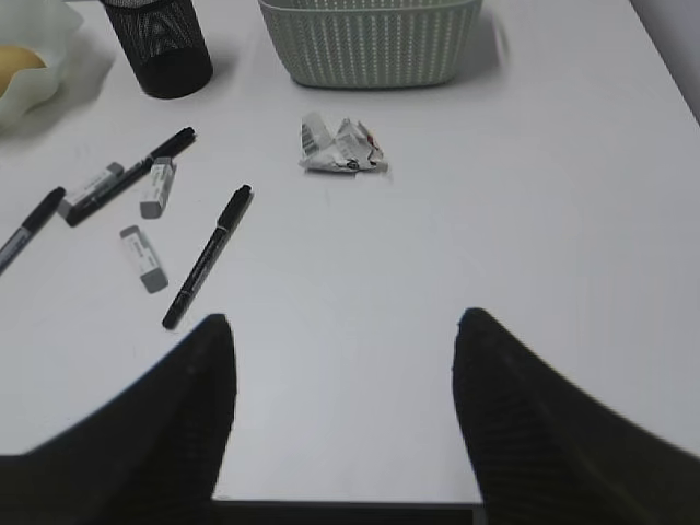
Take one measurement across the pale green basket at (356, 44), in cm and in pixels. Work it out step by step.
True span ≈ 17.2 cm
Edges: (273, 44), (466, 44)
Span in the image = 466 - 273 = 193 px
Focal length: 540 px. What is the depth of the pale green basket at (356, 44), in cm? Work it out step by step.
Distance from the camera = focal length · true span / span in the image = 540 · 17.2 / 193 = 48.1 cm
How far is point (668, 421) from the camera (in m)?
0.312
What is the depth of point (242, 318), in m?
0.373
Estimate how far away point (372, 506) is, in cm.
29.8
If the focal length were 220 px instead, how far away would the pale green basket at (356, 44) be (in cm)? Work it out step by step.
Distance from the camera = focal length · true span / span in the image = 220 · 17.2 / 193 = 19.6 cm
